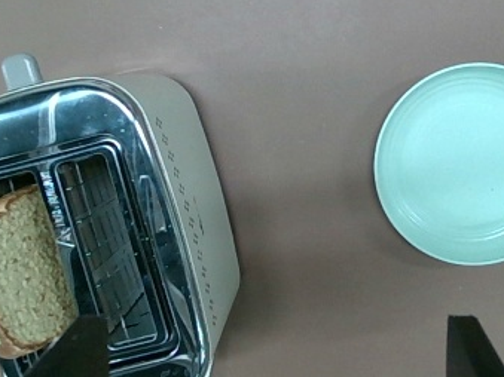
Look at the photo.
(1) Which side of the bread slice at (18, 300) would I tap, left or right as seen in the image, to move it farther from the toaster at (113, 152)?
Solution: right
(2) If the toaster at (113, 152) were moved across to the opposite side of the gripper, which way would it go in the image, right or left?
Solution: right
(3) If the gripper is at the image centre, which way, right or left, must it move in the image to reach the bread slice at (18, 300)?
Solution: left
